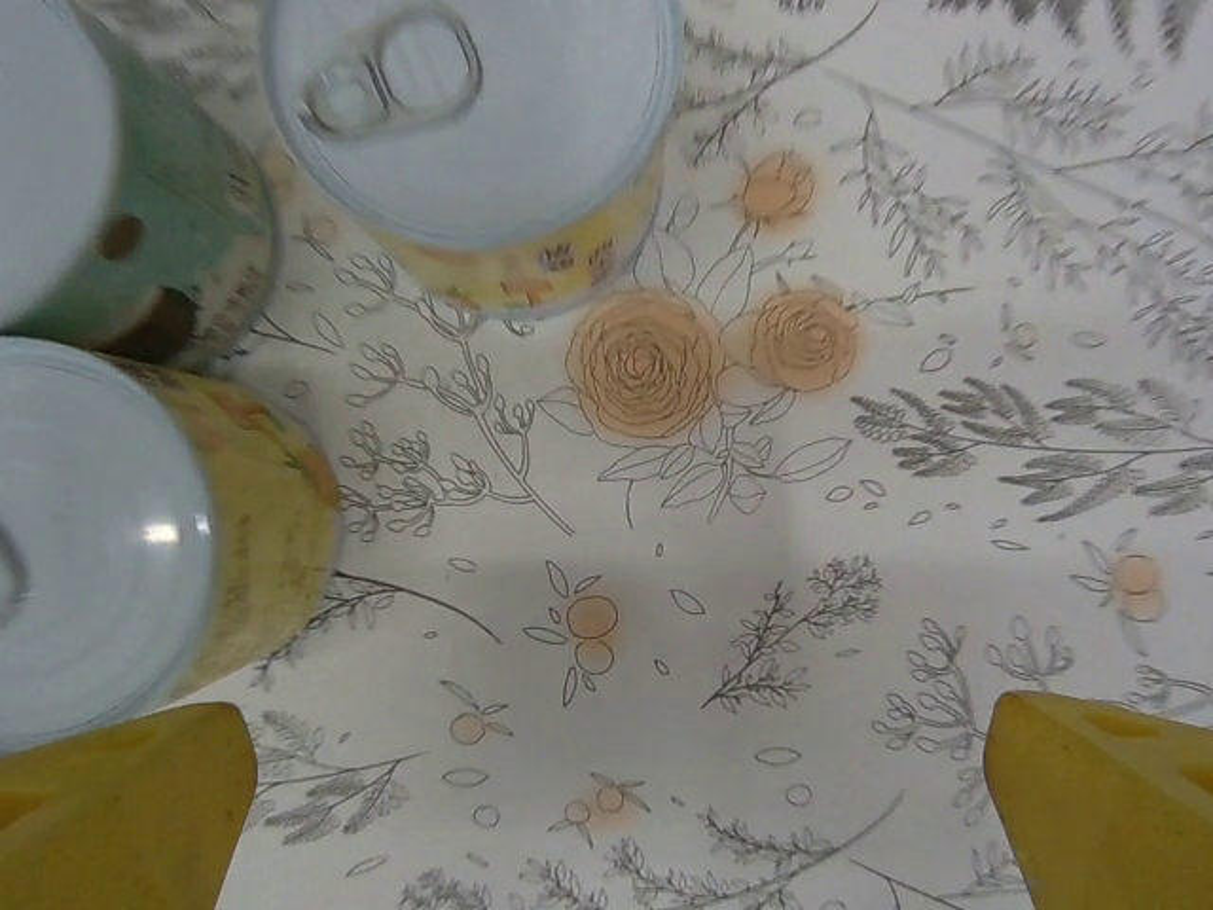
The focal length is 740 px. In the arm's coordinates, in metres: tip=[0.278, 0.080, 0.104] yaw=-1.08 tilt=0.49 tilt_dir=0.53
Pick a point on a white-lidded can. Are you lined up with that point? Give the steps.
White-lidded can: pixel (486, 131)
Going straight down, the gripper lands at: (623, 615)
Offset right in the image ≈ -0.023 m
Offset up in the image ≈ 0.095 m
Image right, in the arm's axes = (cos(yaw), sin(yaw)) = (cos(-1.08), sin(-1.08)) = (0.471, -0.882)
Image up, in the arm's axes = (-sin(yaw), cos(yaw)) = (0.882, 0.471)
Move = offset right * image right + offset up * image up = -0.023 * (0.471, -0.882) + 0.095 * (0.882, 0.471) = (0.073, 0.065) m
Target = tip + move = (0.278, 0.080) + (0.073, 0.065) = (0.351, 0.145) m
Distance to move = sqrt(0.073^2 + 0.065^2) = 0.098 m
Lined up (within 0.02 m)? 0.098 >= 0.02, so no
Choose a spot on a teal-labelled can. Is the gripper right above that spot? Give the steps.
Teal-labelled can: pixel (137, 213)
Going straight down, the gripper lands at: (623, 615)
Offset right in the image ≈ -0.091 m
Offset up in the image ≈ 0.085 m
Image right, in the arm's axes = (cos(yaw), sin(yaw)) = (cos(-1.08), sin(-1.08)) = (0.471, -0.882)
Image up, in the arm's axes = (-sin(yaw), cos(yaw)) = (0.882, 0.471)
Move = offset right * image right + offset up * image up = -0.091 * (0.471, -0.882) + 0.085 * (0.882, 0.471) = (0.032, 0.120) m
Target = tip + move = (0.278, 0.080) + (0.032, 0.120) = (0.310, 0.200) m
Distance to move = sqrt(0.032^2 + 0.120^2) = 0.124 m
Lined up (within 0.02 m)? 0.124 >= 0.02, so no
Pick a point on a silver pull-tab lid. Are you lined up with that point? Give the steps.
Silver pull-tab lid: pixel (406, 74)
Going straight down, the gripper lands at: (623, 615)
Offset right in the image ≈ -0.036 m
Offset up in the image ≈ 0.106 m
Image right, in the arm's axes = (cos(yaw), sin(yaw)) = (cos(-1.08), sin(-1.08)) = (0.471, -0.882)
Image up, in the arm's axes = (-sin(yaw), cos(yaw)) = (0.882, 0.471)
Move = offset right * image right + offset up * image up = -0.036 * (0.471, -0.882) + 0.106 * (0.882, 0.471) = (0.077, 0.082) m
Target = tip + move = (0.278, 0.080) + (0.077, 0.082) = (0.355, 0.162) m
Distance to move = sqrt(0.077^2 + 0.082^2) = 0.112 m
Lined up (within 0.02 m)? 0.112 >= 0.02, so no
